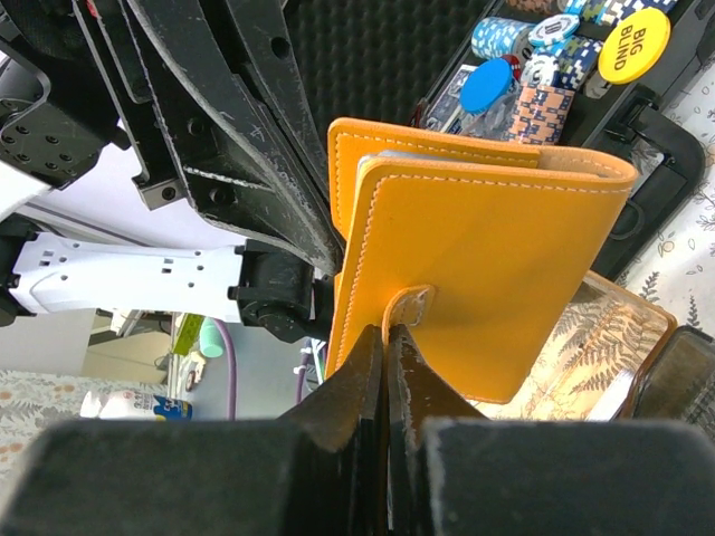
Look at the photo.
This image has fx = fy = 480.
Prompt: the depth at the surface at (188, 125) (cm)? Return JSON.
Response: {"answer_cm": 18.9}

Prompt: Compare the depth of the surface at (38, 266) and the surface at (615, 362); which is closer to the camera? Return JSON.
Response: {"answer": "surface at (615, 362)"}

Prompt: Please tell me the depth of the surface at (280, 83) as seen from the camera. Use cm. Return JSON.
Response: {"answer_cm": 17.6}

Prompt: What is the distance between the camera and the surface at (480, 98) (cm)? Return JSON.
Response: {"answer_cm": 39.6}

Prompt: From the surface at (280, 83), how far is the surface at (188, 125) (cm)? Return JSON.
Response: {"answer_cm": 4.1}

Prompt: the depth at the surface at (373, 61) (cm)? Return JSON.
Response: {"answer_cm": 54.1}

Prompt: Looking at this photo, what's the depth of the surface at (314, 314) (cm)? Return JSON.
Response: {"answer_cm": 49.0}

